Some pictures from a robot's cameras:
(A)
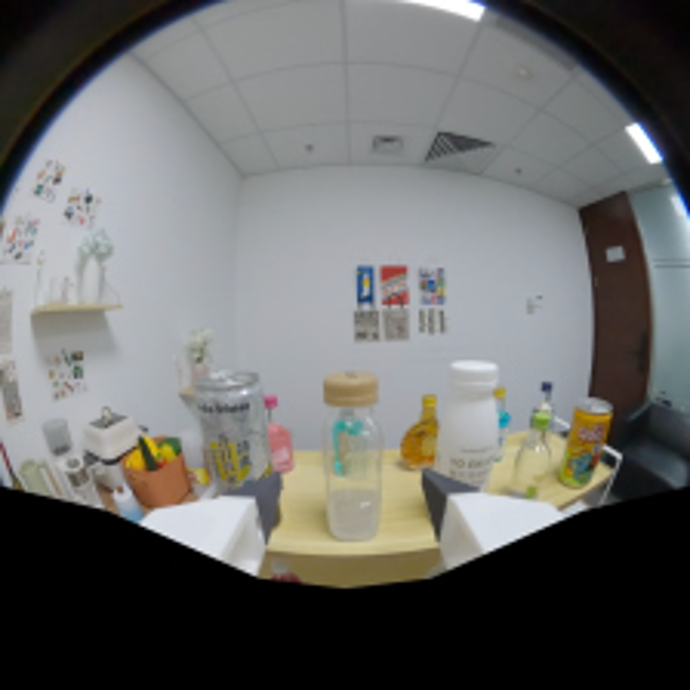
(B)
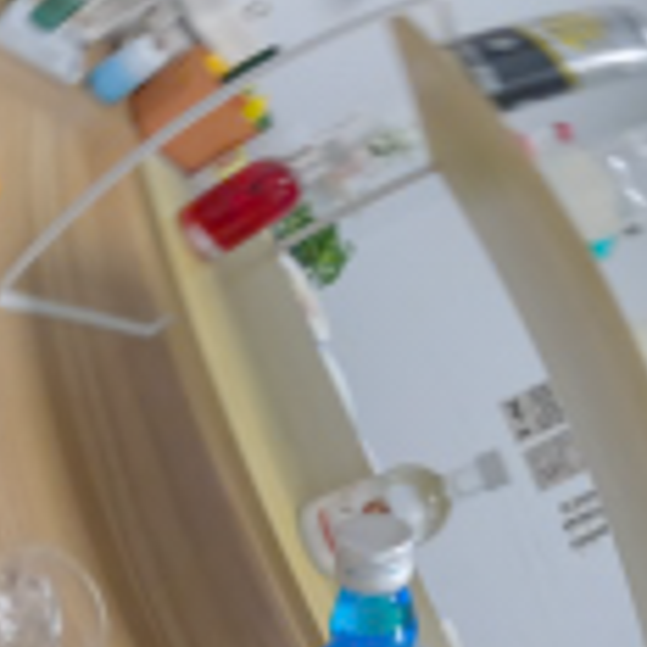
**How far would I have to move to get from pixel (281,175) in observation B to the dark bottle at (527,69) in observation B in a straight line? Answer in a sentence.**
The distance from pixel (281,175) in observation B to the dark bottle at (527,69) in observation B is 0.146 m.

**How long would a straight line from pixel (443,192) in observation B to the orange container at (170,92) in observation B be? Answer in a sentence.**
Pixel (443,192) in observation B and the orange container at (170,92) in observation B sit about 1.608 m from each other.

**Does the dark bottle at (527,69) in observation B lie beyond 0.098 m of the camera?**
Yes.

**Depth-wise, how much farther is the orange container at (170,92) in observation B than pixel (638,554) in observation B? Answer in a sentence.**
The difference in camera distance, the orange container at (170,92) in observation B minus pixel (638,554) in observation B, is 0.455 m.

